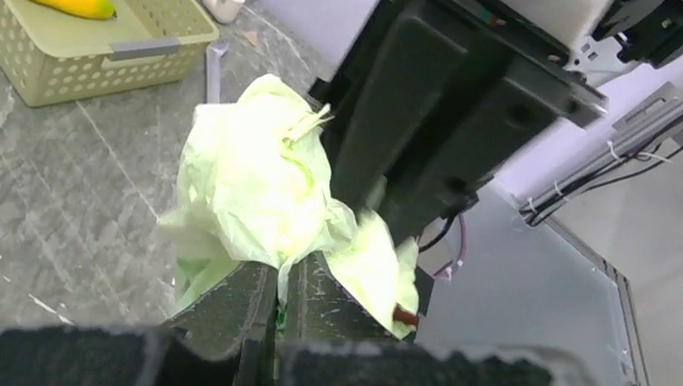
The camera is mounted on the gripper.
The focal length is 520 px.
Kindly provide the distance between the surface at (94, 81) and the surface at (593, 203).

about 92.2 cm

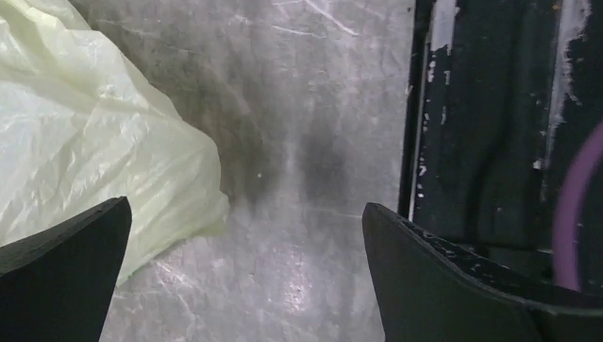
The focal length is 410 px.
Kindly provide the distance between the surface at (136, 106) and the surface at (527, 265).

about 21.3 cm

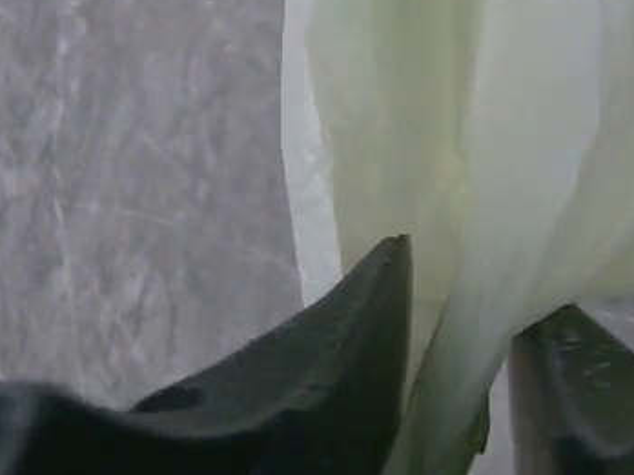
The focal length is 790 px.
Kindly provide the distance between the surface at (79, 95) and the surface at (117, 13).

about 4.3 cm

